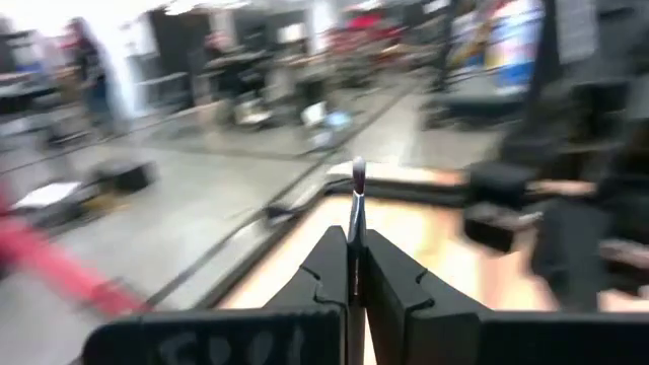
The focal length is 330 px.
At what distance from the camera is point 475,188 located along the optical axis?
0.202 metres

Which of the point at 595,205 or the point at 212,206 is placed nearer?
the point at 595,205

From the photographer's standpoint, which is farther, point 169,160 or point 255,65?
point 255,65

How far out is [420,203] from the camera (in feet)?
2.150

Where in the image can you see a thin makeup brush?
(356, 193)

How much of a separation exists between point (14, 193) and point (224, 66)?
2.568m

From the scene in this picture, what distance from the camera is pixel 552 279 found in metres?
0.177

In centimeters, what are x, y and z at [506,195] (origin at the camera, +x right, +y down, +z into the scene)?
(10.7, 0.6, 19.5)

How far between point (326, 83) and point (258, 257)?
3.788m

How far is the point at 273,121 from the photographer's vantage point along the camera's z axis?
4401 millimetres

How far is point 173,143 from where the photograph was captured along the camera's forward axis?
4113mm

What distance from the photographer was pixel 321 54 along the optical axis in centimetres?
452.5

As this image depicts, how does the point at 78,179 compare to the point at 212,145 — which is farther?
the point at 212,145

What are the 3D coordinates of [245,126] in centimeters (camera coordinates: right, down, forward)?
(-109.7, -79.8, 442.2)

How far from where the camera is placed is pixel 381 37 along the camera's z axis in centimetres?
462.2

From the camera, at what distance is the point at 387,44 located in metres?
4.664

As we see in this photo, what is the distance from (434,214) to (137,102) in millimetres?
4647

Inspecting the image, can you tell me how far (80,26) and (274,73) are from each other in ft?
7.300
